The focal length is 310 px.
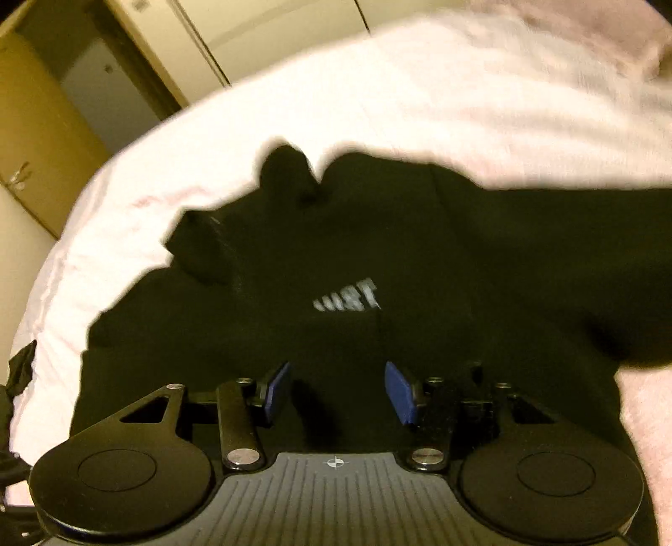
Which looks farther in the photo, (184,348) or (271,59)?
(271,59)

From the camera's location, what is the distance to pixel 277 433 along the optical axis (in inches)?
5.11

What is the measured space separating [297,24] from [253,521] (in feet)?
5.57

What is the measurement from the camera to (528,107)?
0.635ft

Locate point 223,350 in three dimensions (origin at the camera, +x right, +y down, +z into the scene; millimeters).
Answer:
(-63, 33, 161)

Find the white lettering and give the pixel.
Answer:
(347, 300)

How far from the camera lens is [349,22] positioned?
1.10 meters

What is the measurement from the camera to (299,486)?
0.05m

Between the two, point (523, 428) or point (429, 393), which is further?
point (429, 393)

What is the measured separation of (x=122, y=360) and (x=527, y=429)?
0.788 ft

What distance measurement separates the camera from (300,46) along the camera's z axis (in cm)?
119.8

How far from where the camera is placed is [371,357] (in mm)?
135

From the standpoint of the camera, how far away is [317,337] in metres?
0.15

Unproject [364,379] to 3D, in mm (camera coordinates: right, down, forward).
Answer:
(11, 39, 132)

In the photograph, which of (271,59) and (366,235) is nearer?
(366,235)

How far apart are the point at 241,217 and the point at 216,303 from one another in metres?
0.08

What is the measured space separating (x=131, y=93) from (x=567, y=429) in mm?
2426

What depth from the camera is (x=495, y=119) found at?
0.659 ft
